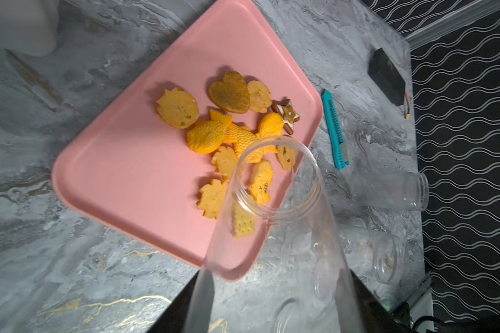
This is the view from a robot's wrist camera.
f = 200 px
[request] The cookies is the target. Which way does the pink tray at (125, 161) have to move in the image to reach it, right or left?
[reply] right
[request] Is the cookies narrow enough to fit between fingers with a 20 millimeters opening? Reply YES or NO.
[reply] NO
